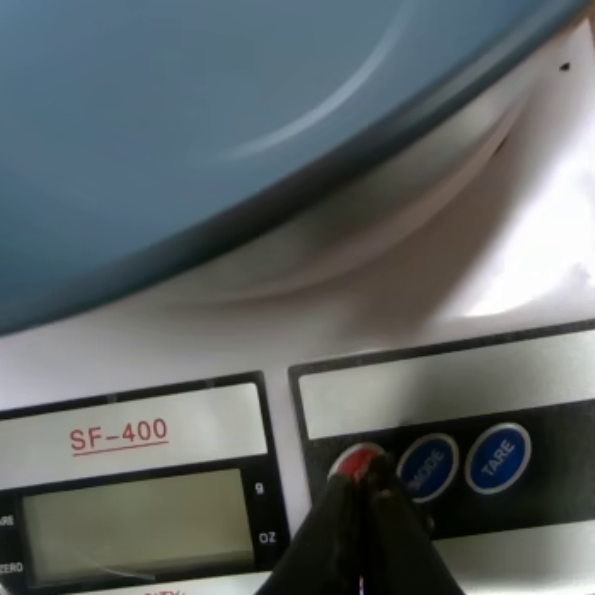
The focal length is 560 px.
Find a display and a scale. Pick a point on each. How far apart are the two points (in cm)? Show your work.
Display: at (135, 529), depth ≈ 11.8 cm
Scale: at (161, 418), depth ≈ 11.8 cm
Gap in the image plane ≈ 2.5 cm
Depth gap = 11.8 − 11.8 = 0.0 cm
Total distance = √(gap in the image plane² + depth gap²) = √(2.5² + 0.0²) = 2.5 cm
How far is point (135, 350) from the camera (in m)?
0.118
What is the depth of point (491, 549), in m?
0.110
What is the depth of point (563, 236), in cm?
11.1
